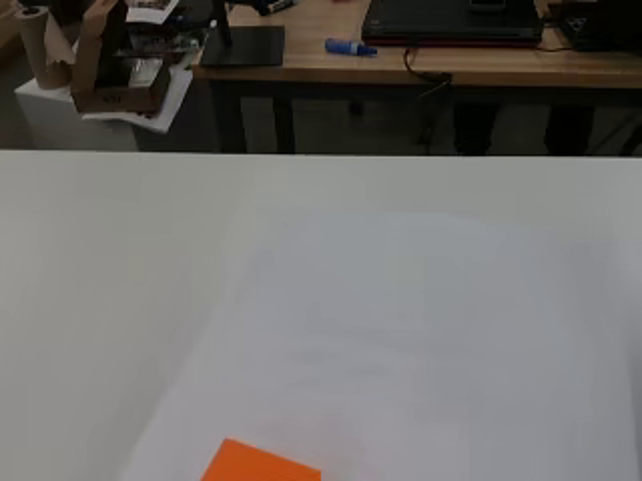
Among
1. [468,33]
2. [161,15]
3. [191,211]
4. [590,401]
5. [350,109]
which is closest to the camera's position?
[590,401]

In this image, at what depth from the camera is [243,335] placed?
20.98 inches

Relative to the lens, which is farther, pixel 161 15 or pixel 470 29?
pixel 161 15

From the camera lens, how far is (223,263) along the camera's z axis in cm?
61.3

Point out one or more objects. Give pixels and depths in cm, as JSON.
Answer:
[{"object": "cube", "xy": [261, 461], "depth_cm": 22.8}]

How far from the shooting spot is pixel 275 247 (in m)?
0.62

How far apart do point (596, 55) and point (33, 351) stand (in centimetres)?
111.9

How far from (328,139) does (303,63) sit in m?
1.20

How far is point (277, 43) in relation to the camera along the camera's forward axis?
1283mm

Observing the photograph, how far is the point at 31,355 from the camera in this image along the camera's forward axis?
532mm

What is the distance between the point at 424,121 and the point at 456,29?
45.29 inches

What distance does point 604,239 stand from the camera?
62.4cm

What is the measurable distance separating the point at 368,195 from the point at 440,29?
686 millimetres

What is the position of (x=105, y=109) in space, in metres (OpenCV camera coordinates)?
(-0.545, -0.328, 1.529)

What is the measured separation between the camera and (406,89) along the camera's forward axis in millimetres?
1210

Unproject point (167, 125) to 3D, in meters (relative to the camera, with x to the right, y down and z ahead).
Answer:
(-0.387, -0.286, 1.515)

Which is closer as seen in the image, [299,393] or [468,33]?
[299,393]

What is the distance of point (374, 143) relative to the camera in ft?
7.85
